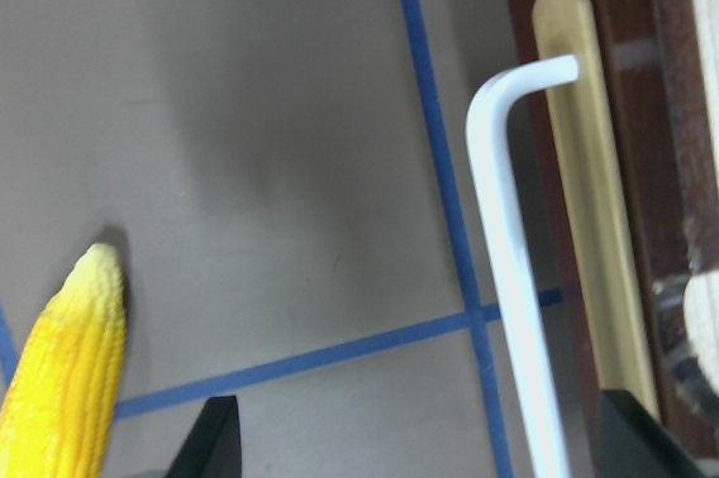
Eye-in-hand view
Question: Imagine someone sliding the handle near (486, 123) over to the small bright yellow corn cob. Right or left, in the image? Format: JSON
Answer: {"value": "left"}

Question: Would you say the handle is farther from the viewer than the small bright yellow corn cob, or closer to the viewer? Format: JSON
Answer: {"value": "closer"}

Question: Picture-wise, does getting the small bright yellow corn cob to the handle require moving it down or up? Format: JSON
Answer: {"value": "up"}

